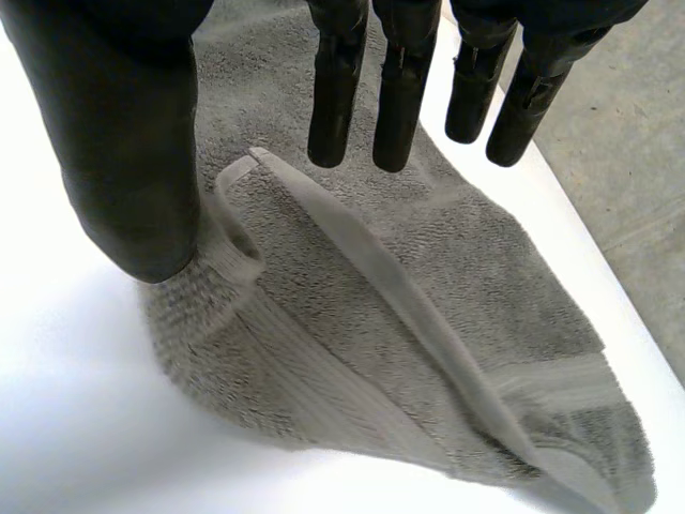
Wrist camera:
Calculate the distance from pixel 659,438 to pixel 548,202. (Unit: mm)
321

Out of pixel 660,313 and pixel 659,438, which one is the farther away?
pixel 660,313

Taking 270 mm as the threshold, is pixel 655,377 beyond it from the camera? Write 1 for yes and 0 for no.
1

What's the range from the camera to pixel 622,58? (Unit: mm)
648

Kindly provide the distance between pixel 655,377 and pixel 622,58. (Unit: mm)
481

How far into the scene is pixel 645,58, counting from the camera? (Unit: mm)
621

